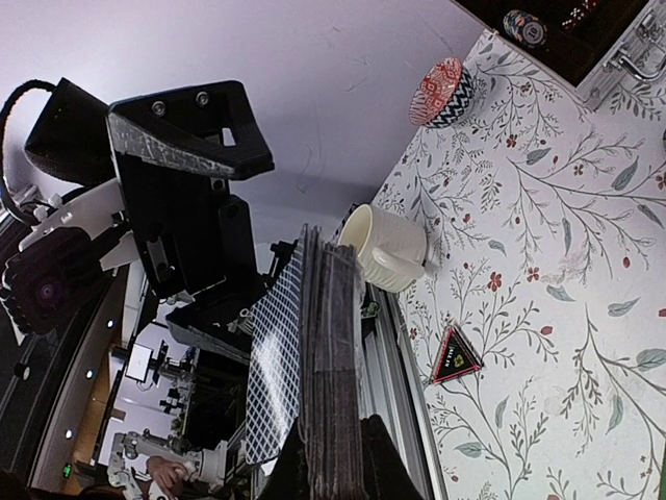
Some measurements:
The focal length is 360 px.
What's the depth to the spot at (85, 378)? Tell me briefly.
Approximately 346.3 centimetres.
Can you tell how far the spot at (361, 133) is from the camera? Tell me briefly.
About 64.8 centimetres from the camera.
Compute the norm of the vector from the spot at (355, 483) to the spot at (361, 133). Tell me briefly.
Straight line: 64.6 centimetres.
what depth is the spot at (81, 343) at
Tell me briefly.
Depth: 349.6 centimetres.
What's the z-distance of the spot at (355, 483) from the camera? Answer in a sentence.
I'd estimate 6.0 centimetres.
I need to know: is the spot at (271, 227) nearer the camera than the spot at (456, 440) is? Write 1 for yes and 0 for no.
0
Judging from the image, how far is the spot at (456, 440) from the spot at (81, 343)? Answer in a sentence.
I'd say 466.1 centimetres.
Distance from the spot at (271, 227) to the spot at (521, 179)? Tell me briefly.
About 55.5 centimetres, straight-line.
